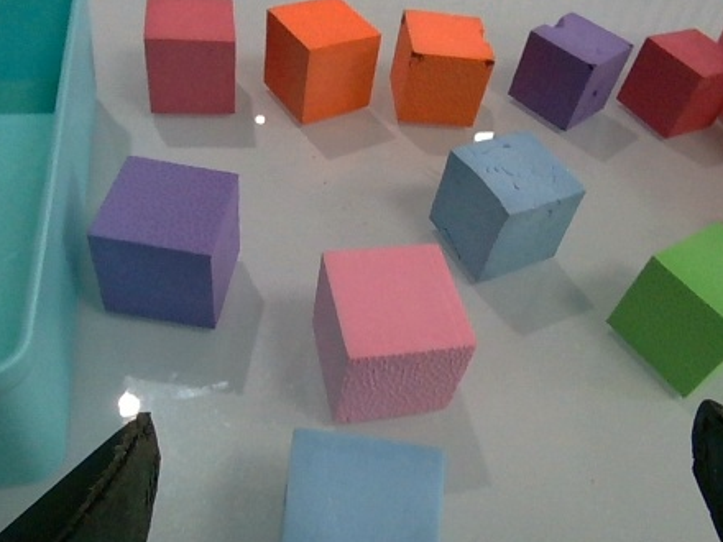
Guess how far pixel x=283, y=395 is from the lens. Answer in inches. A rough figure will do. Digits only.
13
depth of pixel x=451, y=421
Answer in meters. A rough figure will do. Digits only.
0.33
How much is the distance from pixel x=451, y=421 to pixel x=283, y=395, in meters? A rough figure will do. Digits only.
0.09
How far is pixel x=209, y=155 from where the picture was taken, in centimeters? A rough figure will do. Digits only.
44
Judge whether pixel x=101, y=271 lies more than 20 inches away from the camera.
No.
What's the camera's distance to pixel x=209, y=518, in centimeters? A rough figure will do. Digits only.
29
